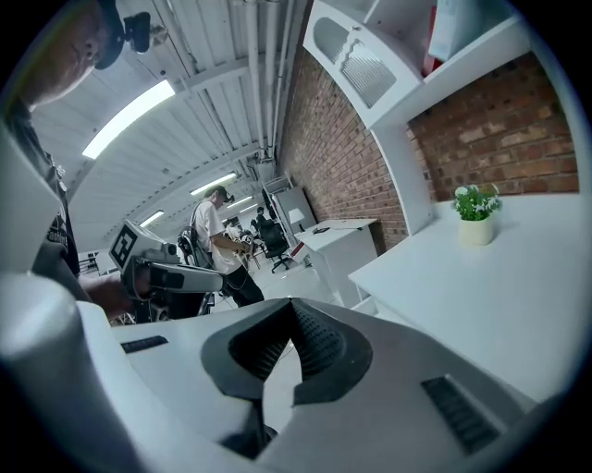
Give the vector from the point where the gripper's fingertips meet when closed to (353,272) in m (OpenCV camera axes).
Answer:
(0.241, 0.103, 0.388)

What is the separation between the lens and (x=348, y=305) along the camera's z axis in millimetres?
1131

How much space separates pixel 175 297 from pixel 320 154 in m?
1.748

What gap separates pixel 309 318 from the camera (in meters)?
0.080

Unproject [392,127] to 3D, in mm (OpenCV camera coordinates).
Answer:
(469, -492, 475)

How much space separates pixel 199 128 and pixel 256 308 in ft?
8.897

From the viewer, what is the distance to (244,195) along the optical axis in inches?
150.88

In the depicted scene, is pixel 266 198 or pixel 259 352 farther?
pixel 266 198

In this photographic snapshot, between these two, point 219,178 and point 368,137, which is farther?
point 219,178

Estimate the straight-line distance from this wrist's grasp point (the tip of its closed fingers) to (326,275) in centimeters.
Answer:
128.2

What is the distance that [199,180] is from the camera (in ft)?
9.579

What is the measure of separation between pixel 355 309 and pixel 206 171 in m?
3.515

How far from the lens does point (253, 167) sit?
11.768ft

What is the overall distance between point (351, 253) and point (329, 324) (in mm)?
1128

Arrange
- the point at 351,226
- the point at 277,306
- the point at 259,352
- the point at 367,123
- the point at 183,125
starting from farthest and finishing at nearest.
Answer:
the point at 183,125 > the point at 351,226 > the point at 367,123 > the point at 277,306 > the point at 259,352

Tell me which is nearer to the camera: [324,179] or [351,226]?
[351,226]

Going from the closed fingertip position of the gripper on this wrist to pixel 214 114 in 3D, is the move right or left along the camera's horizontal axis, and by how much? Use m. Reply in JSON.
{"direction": "left", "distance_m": 1.140}

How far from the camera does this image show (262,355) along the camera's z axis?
67mm

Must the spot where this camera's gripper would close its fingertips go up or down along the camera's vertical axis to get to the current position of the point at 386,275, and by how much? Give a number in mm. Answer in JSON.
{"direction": "down", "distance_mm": 89}

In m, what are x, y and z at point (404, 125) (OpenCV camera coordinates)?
(0.578, -0.551, 0.494)

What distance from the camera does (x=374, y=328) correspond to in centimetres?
5.4

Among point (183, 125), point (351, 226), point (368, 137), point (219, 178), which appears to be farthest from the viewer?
point (219, 178)

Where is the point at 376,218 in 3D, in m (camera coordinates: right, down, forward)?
(0.746, -0.120, 1.117)

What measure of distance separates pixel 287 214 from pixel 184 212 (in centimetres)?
351.7

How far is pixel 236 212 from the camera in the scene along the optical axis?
12.538ft

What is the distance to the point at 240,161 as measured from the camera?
3.217 meters

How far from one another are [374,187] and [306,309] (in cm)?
118.3
